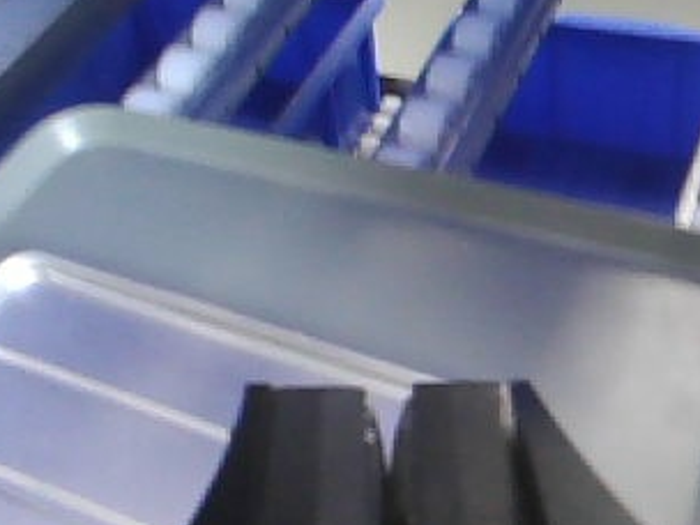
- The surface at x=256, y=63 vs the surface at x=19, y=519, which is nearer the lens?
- the surface at x=19, y=519
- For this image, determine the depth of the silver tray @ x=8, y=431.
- about 0.440 meters
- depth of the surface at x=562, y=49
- about 1.171 meters
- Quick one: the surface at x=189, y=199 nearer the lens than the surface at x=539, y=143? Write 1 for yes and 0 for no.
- 1
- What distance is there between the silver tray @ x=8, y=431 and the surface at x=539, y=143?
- about 0.929 meters
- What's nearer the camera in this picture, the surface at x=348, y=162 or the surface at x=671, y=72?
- the surface at x=348, y=162
